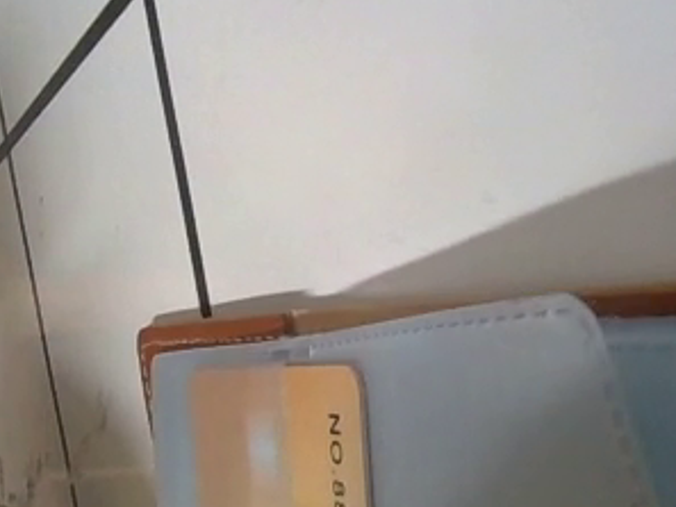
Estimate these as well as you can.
Operator: How far away does the surface at [87, 185] sit from the point where this was shot? I need it in metres. Just the number.
Robot: 0.185
Operator: Is the surface at [351, 380] nearer the camera than the surface at [292, 28], or is it the reverse?
Robot: surface at [351, 380]
Operator: How far does the camera sit from the surface at [258, 380]? I need it in metres. Just the number.
Robot: 0.109
Operator: Please report the distance between the lens and the surface at [531, 139]. I need it in metres. Just the number.
Robot: 0.082
